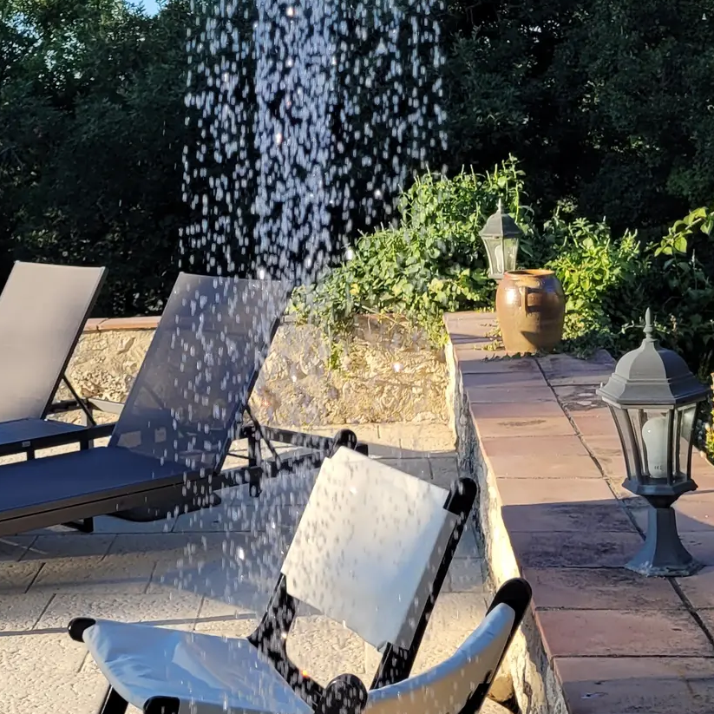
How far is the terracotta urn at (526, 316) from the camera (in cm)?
562.9
